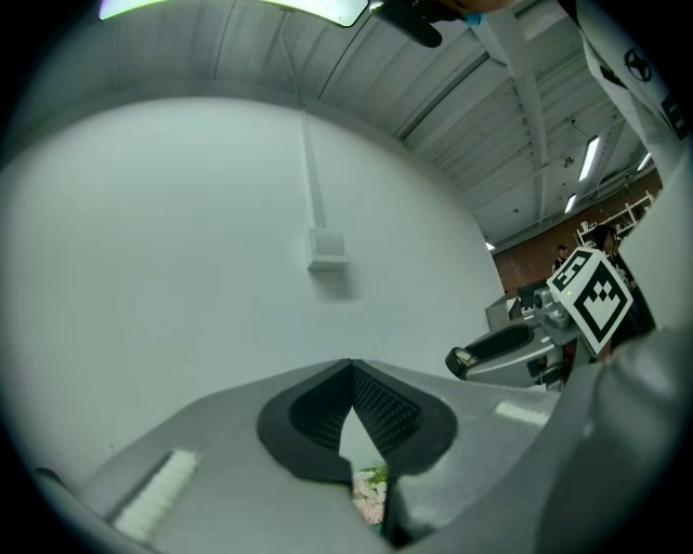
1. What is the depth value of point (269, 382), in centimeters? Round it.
7 centimetres
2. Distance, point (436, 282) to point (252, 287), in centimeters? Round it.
62 centimetres
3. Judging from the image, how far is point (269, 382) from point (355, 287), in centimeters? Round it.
34 centimetres
